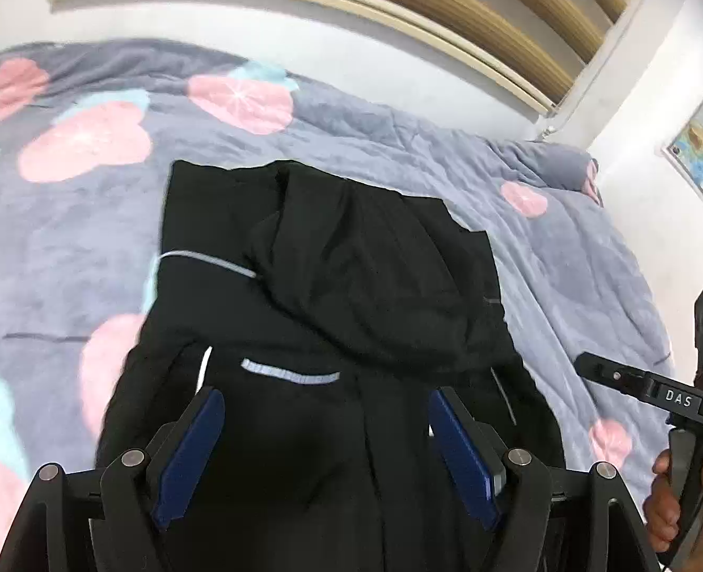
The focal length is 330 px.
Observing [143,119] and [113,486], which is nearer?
[113,486]

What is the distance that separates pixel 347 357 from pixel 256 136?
42.3 cm

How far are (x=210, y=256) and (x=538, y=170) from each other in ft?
2.801

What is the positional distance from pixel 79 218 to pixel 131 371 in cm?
22.0

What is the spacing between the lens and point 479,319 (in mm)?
436

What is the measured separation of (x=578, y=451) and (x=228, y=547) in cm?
53.5

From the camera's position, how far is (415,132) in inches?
28.07

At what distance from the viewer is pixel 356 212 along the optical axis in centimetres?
35.6

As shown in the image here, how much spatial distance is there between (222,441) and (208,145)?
1.397 feet

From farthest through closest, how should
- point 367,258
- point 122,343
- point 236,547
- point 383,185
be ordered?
1. point 383,185
2. point 367,258
3. point 122,343
4. point 236,547

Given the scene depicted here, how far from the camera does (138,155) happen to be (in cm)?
37.4

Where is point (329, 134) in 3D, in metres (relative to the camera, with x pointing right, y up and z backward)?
(-0.041, 0.306, -0.608)

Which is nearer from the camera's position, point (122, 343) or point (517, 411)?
point (122, 343)

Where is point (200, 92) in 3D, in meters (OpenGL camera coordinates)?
(-0.286, 0.384, -0.504)

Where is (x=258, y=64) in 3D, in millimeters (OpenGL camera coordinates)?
(-203, 514, -602)

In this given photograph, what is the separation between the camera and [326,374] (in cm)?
31.0

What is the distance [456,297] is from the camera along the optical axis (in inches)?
14.80

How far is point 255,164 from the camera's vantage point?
0.469 metres

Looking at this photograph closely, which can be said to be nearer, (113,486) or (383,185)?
(113,486)

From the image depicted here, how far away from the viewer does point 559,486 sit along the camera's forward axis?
6.2cm

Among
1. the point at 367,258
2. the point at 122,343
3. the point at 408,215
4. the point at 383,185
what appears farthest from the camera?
the point at 383,185

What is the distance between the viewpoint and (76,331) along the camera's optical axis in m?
0.230

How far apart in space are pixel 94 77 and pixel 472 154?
905 mm
